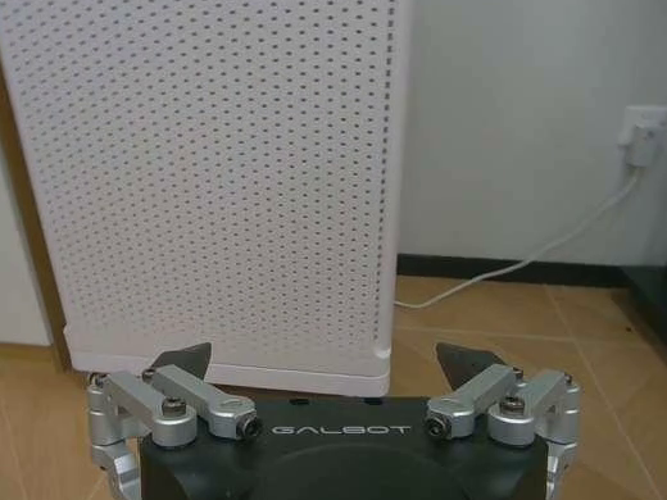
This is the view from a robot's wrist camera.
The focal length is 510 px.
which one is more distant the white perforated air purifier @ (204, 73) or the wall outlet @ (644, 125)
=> The wall outlet.
